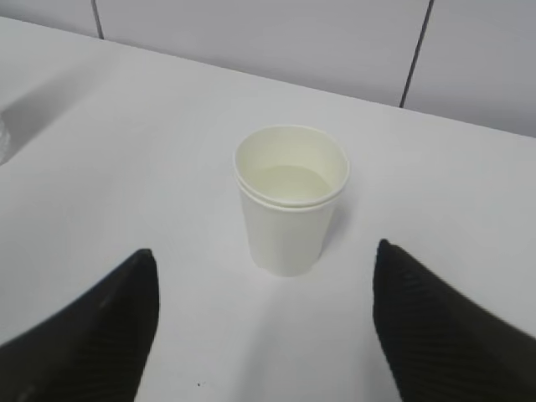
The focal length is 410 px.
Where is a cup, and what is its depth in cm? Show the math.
Pixel: (291, 167)
Opposite edges: (284, 126), (311, 266)
Size in the image = √((311 - 284)² + (266 - 126)²) = 143 px
True size ≈ 10.4 cm
Depth = focal length · true size / size in the image = 410 · 10.4 / 143 = 29.8 cm
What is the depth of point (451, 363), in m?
0.078
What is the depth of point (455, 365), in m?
0.077
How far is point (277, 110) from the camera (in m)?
0.454
